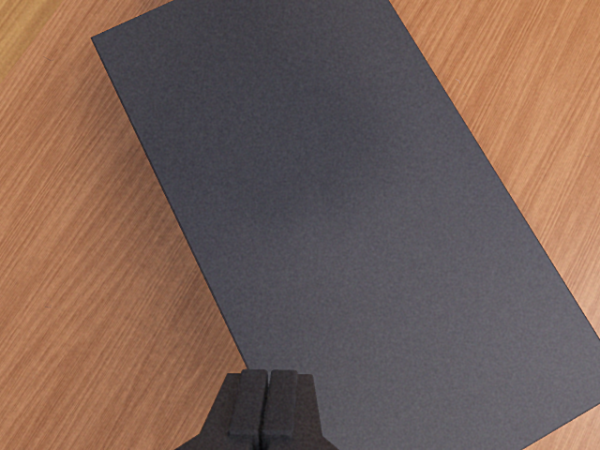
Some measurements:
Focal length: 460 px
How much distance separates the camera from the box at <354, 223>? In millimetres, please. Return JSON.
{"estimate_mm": 148}
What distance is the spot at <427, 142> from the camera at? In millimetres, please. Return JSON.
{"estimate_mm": 152}
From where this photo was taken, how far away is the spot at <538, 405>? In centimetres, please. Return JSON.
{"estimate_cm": 13.4}
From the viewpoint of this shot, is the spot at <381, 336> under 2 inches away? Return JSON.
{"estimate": false}
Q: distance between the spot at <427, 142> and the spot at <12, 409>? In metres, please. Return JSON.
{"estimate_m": 0.189}
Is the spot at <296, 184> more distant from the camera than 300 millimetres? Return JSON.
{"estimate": false}
